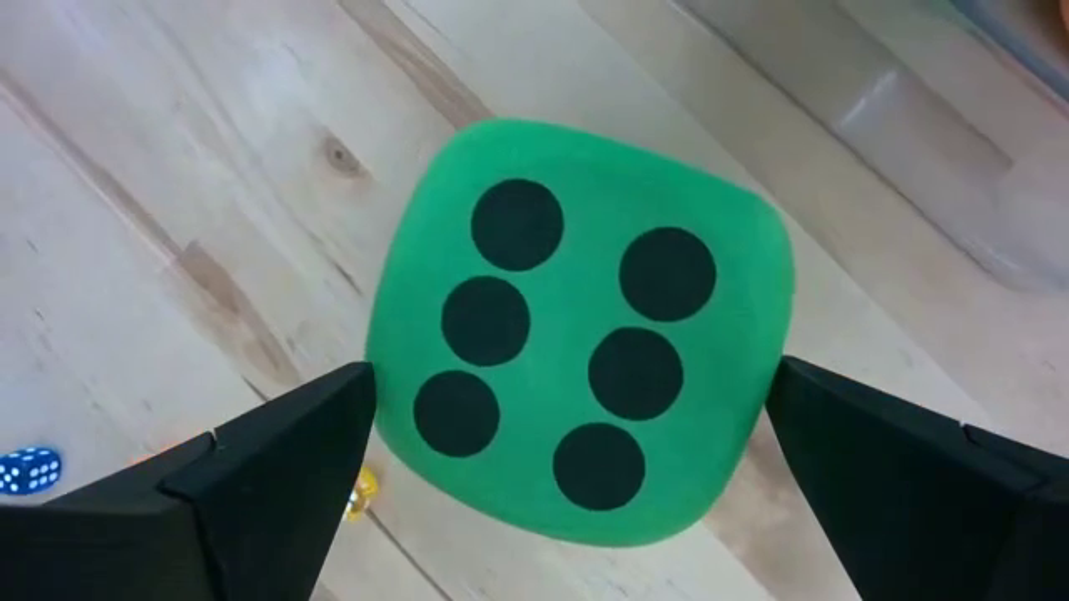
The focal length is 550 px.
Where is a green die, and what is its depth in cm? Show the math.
Pixel: (577, 334)
Edge pixels: (384, 273), (762, 399)
Size in the image = √((762 - 384)² + (399 - 273)²) = 398 px
Real size ≈ 7.5 cm
Distance = focal length × real size / size in the image = 550 × 7.5 / 398 = 10.4 cm
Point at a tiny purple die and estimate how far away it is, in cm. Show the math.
Pixel: (30, 466)
Edge pixels: (30, 448), (30, 493)
Size in the image = 493 - 448 = 45 px
Real size ≈ 1.7 cm
Distance = focal length × real size / size in the image = 550 × 1.7 / 45 = 20.8 cm
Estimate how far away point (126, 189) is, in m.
0.20
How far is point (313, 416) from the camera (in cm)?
8.2
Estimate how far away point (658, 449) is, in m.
0.10
